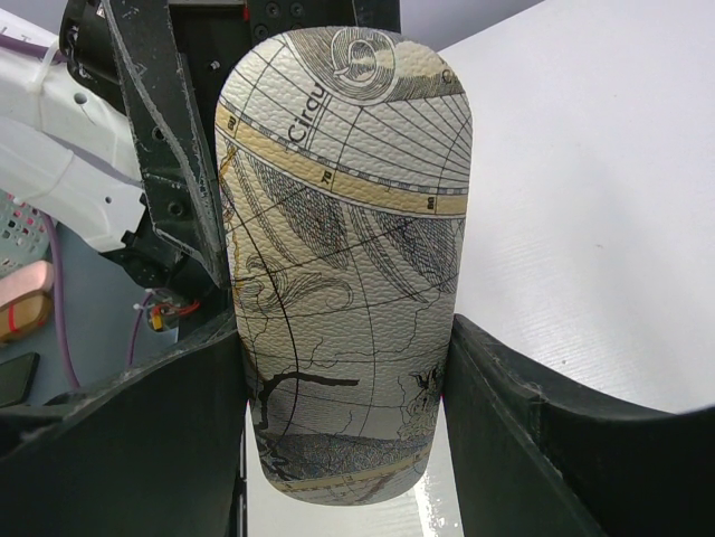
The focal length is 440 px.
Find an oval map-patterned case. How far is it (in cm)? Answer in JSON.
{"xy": [343, 123], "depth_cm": 9.7}
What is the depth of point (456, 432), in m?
0.121
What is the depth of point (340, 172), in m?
0.099
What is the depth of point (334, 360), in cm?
11.6
